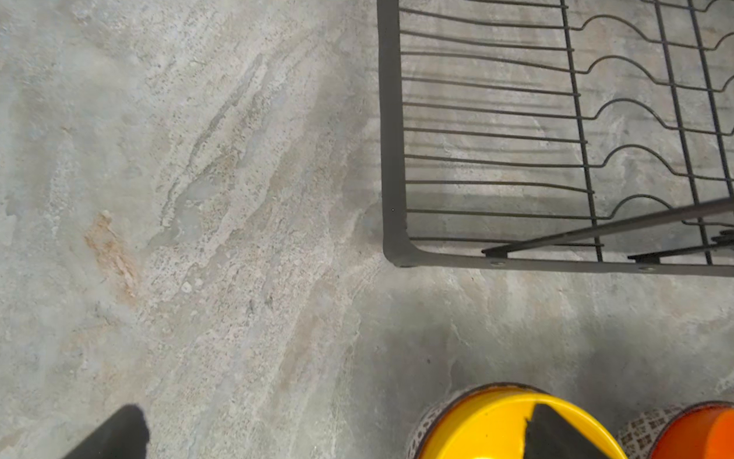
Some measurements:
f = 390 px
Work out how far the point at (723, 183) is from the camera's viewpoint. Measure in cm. Approx. 35.0 cm.
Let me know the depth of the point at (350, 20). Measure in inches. Approx. 11.6 in.
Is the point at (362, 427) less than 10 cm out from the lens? No.
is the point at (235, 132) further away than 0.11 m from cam Yes.
